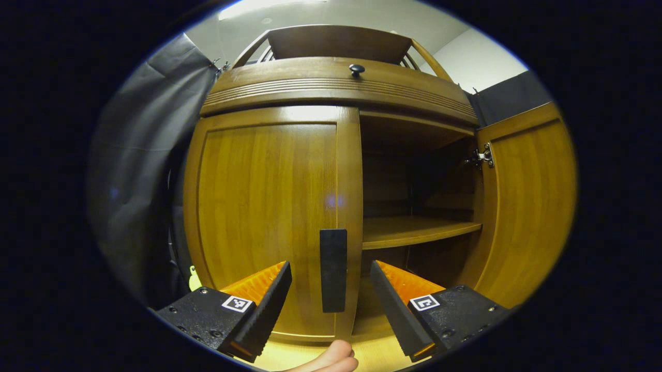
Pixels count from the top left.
- camera-to-shoe cabinet @ x=331, y=87 distance: 22 centimeters
- point x=387, y=74 / point x=401, y=236 distance: 33 centimeters
- distance camera to the black knob: 21 centimeters
- can see the wooden shelf: Yes
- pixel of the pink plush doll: Can't see any pink plush doll
